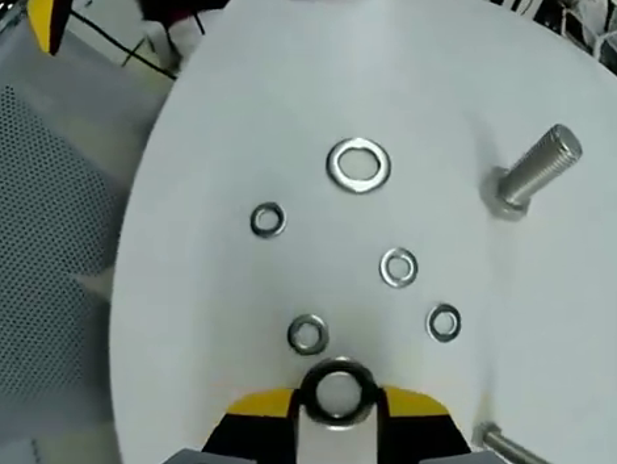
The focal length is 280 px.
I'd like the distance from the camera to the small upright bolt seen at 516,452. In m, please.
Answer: Around 0.066 m.
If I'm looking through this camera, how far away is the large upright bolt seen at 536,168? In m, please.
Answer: Around 0.096 m.
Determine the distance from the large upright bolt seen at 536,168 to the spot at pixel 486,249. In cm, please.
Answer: Around 5.3 cm.
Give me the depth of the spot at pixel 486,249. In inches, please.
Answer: Around 5.0 in.
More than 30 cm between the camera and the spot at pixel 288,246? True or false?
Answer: False.
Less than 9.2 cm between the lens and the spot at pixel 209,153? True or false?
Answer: False.
